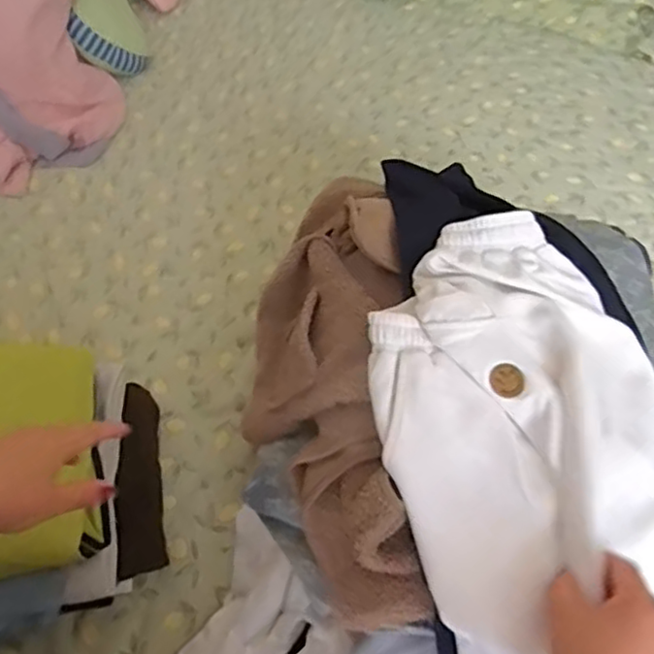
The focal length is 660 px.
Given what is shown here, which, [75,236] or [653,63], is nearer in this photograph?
[75,236]

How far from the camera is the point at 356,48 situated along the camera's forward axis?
1.40 metres

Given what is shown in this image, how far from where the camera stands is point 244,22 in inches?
55.80

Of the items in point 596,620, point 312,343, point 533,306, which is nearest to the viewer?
point 596,620

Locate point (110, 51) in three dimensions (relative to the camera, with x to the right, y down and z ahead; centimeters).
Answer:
(-42.4, -53.9, 120.8)

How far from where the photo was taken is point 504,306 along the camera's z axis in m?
0.60

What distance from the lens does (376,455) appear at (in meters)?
0.58

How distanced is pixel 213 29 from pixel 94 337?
2.730 ft

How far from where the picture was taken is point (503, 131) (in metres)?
1.28

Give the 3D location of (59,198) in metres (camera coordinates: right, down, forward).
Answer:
(-0.453, -0.218, 1.062)

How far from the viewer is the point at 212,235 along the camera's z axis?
1.05m

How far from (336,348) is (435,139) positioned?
2.409ft

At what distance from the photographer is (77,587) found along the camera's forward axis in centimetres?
66.9

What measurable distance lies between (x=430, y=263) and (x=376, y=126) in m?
0.71

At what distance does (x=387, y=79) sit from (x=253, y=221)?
1.633 ft

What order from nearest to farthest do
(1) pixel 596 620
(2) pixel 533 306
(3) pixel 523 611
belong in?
(1) pixel 596 620 → (3) pixel 523 611 → (2) pixel 533 306

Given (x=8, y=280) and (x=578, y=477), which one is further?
(x=8, y=280)

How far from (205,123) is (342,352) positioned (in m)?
0.74

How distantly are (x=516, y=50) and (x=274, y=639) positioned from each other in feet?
4.25

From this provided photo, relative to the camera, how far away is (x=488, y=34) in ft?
4.86

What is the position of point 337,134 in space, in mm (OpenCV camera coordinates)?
(20, -372, 1239)

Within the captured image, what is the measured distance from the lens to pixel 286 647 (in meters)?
0.69
